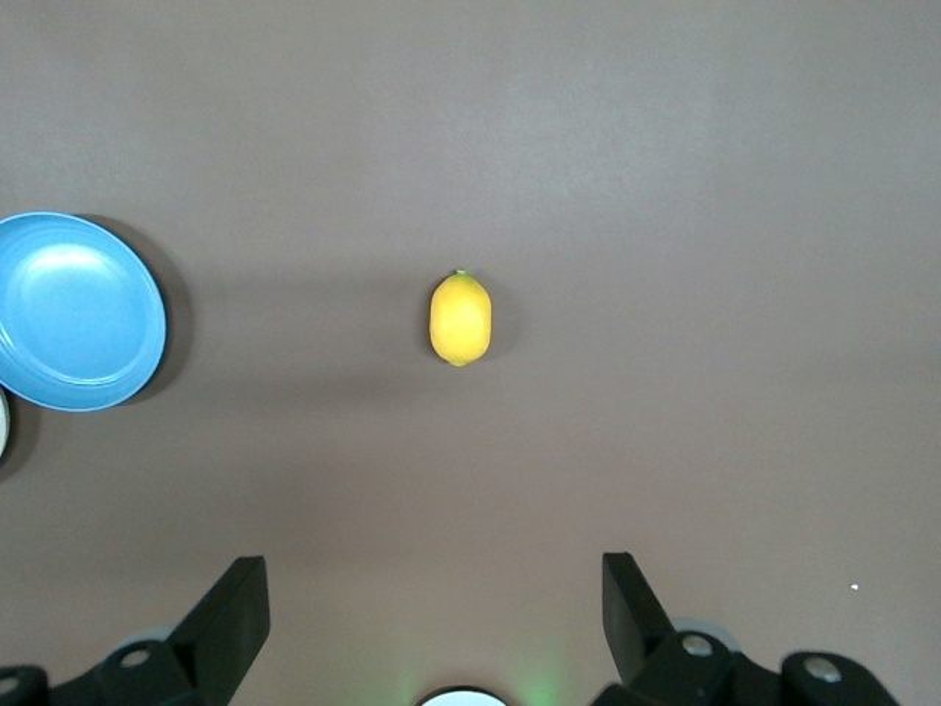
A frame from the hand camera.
Q: The yellow lemon at (459, 327): lateral and vertical shift needed to align the TCP in centimeters?
A: 0 centimeters to the right; 4 centimeters up
Q: What's the approach distance from the fingertips to the yellow lemon at (459, 327) in centimeters?
A: 37 centimeters
